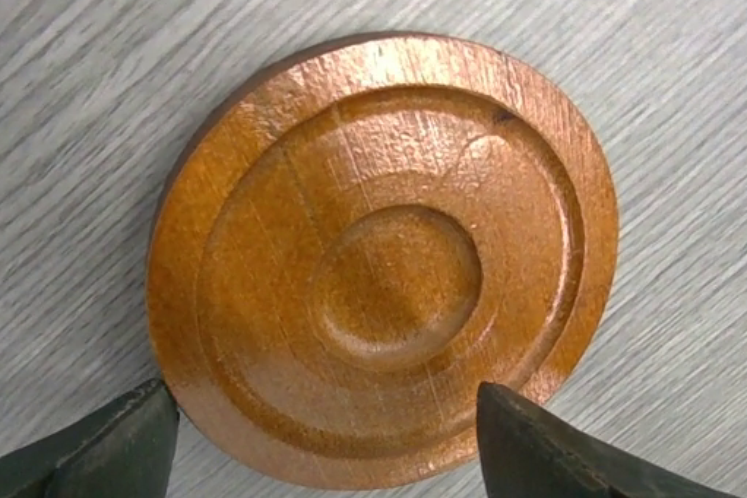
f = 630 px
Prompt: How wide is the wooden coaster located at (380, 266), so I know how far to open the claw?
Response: 10.7 cm

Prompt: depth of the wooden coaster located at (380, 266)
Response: 14.4 cm

